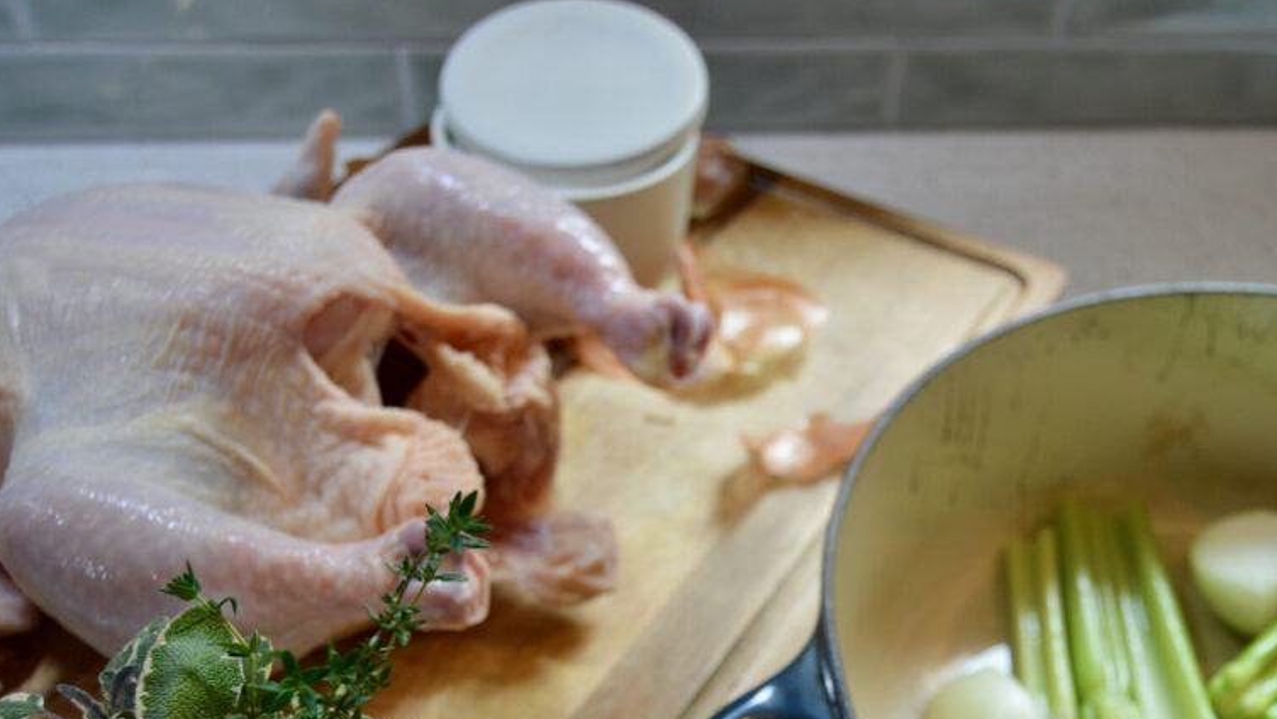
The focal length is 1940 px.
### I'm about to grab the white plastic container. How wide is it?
3.7 in

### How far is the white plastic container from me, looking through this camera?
26.1 in

